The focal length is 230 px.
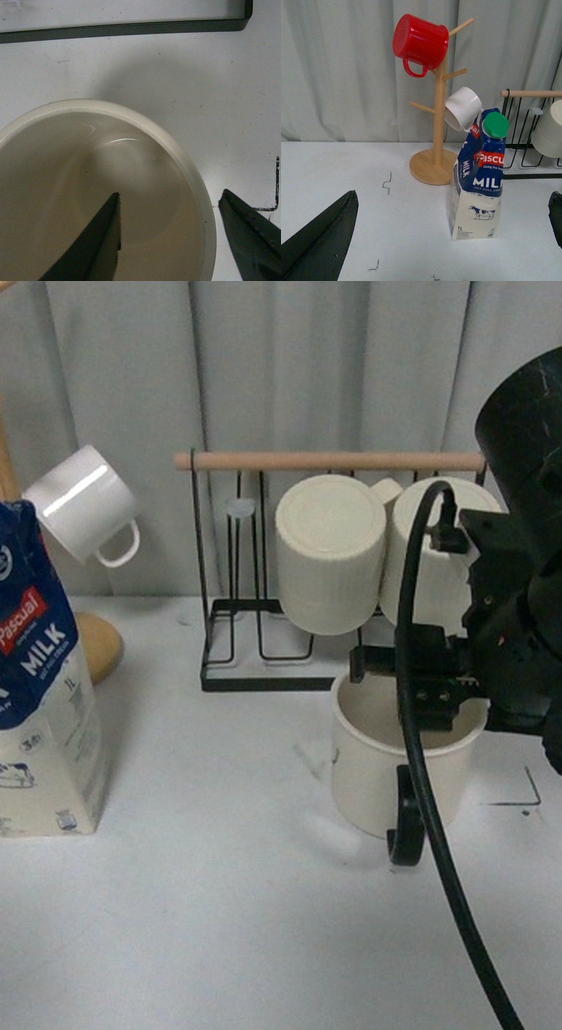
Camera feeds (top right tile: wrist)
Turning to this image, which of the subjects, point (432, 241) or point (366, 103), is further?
point (366, 103)

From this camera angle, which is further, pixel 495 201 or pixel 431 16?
pixel 431 16

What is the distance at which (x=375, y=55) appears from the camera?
488 millimetres

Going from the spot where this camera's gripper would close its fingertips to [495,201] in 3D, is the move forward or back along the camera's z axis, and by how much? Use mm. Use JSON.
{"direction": "forward", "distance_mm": 209}

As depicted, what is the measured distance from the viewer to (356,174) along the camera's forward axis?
1.698 ft

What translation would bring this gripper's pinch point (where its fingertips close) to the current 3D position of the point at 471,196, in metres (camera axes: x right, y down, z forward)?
(0.055, 0.052, 0.212)

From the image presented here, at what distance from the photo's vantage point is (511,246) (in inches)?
14.34

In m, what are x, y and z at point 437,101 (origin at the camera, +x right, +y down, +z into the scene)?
(0.031, -0.075, 0.444)

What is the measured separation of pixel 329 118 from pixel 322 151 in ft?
0.28

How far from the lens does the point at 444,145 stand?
62.1 cm

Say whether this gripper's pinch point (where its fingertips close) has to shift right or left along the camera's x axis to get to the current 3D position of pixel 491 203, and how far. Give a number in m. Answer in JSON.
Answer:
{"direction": "right", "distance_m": 0.082}

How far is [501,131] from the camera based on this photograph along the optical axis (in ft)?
0.91

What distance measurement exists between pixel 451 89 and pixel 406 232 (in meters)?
0.32

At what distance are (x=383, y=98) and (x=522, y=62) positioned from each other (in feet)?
1.05

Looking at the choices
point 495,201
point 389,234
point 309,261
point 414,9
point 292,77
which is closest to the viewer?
point 309,261

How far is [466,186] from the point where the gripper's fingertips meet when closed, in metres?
0.22

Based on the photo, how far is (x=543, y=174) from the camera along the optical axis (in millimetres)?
511

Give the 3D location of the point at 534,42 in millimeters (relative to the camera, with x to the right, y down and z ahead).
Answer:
(234, -205, 479)

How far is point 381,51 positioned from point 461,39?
6.44 inches

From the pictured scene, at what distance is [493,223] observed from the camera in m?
0.35

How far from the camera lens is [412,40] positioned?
1.134 ft

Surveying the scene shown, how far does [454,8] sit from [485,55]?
109 mm

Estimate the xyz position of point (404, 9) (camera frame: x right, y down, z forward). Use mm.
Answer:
(-32, -240, 432)

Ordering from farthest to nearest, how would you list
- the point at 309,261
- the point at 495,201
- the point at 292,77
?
the point at 292,77 > the point at 495,201 > the point at 309,261

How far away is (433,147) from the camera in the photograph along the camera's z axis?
505 mm

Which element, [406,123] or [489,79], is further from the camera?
[406,123]

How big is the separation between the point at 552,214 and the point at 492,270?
287 millimetres
